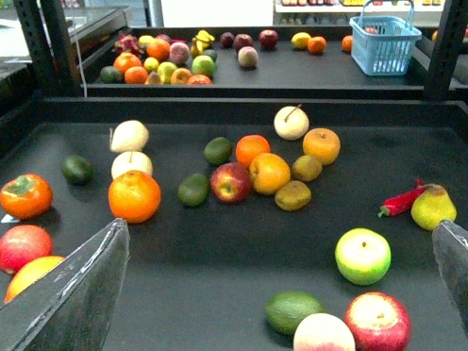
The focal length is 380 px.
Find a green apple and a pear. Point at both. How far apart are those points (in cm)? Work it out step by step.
Green apple: at (362, 256), depth ≈ 56.2 cm
Pear: at (433, 207), depth ≈ 65.8 cm
Gap across the image ≈ 16.5 cm
Depth gap = 65.8 - 56.2 = 9.6 cm
Straight-line distance = sqrt(gap across the image^2 + depth gap^2) = sqrt(16.5^2 + 9.6^2) = 19.1 cm
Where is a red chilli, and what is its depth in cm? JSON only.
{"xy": [402, 198], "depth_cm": 72.5}
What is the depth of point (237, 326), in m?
0.530
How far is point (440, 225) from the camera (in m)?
0.097
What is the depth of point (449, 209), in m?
0.659
